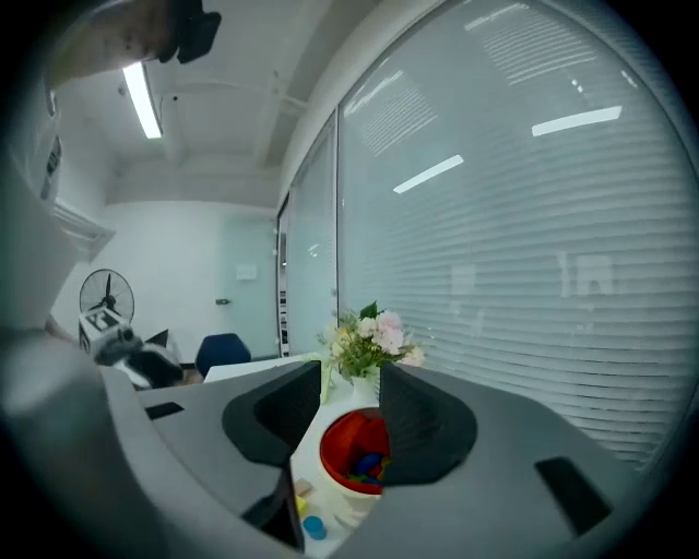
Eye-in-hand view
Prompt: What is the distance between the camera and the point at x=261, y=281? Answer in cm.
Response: 230.2cm.

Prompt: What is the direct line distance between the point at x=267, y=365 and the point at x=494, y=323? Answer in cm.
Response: 94.1cm.

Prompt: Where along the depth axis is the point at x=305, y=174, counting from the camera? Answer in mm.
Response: 1314mm.

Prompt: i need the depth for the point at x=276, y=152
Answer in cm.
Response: 230.8cm.

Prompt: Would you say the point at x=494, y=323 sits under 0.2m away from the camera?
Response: No.

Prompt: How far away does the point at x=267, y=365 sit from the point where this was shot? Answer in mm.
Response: 750mm.

